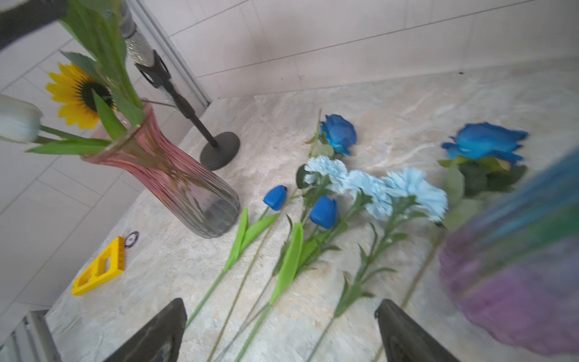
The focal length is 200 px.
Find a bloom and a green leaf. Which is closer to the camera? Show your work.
Bloom: pixel (340, 136), depth ≈ 33.7 cm
Green leaf: pixel (288, 270), depth ≈ 26.7 cm
Depths: 26.7 < 33.7
Answer: green leaf
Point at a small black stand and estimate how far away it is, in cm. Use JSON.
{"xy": [220, 151], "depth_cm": 51.9}
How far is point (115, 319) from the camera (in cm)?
37.8
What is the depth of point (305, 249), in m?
0.281
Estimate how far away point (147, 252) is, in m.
0.446
